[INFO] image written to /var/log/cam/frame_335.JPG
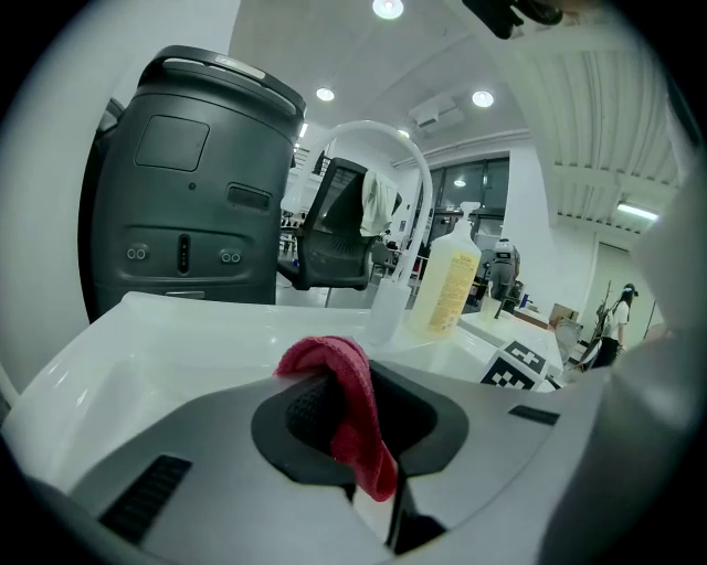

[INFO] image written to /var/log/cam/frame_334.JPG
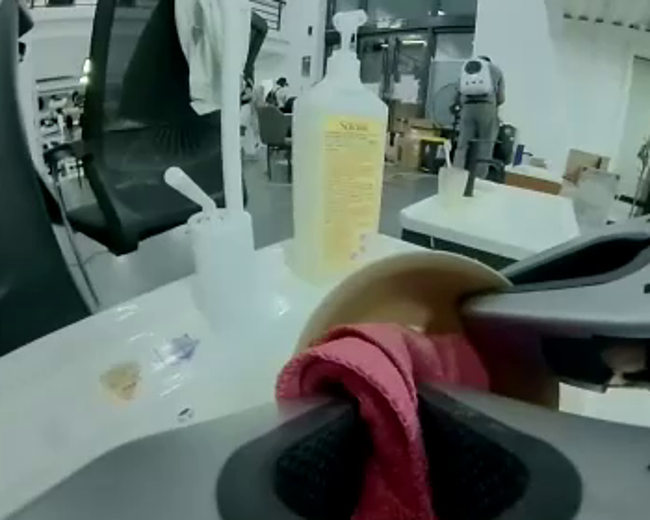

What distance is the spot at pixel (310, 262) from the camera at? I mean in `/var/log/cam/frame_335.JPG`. Approx. 30.6in.
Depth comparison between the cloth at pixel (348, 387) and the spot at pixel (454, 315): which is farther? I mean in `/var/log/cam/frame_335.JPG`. The spot at pixel (454, 315).
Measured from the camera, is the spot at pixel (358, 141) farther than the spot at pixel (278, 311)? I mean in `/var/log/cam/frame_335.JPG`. Yes.
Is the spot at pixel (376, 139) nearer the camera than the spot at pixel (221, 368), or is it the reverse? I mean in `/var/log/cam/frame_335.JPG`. The spot at pixel (221, 368).
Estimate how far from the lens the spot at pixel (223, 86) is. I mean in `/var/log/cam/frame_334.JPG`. Approx. 8.1in.
